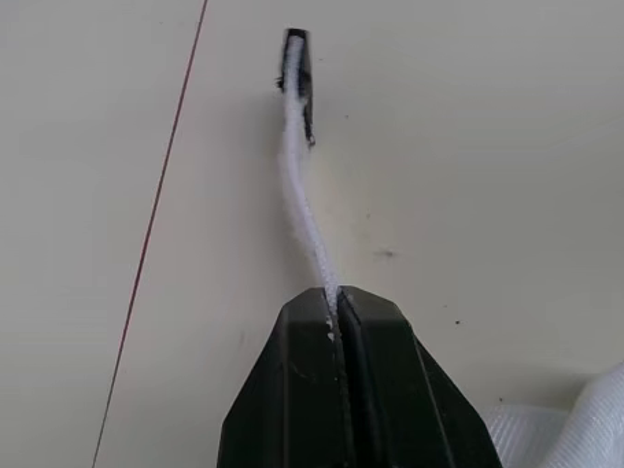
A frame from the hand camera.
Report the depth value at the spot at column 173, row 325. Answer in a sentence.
The z-distance from the camera to the spot at column 173, row 325 is 13.9cm.

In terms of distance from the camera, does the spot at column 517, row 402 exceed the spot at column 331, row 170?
No.

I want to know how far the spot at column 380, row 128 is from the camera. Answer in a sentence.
The photo places the spot at column 380, row 128 at a depth of 13.1cm.

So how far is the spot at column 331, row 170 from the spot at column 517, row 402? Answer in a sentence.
The spot at column 331, row 170 and the spot at column 517, row 402 are 6.6cm apart.

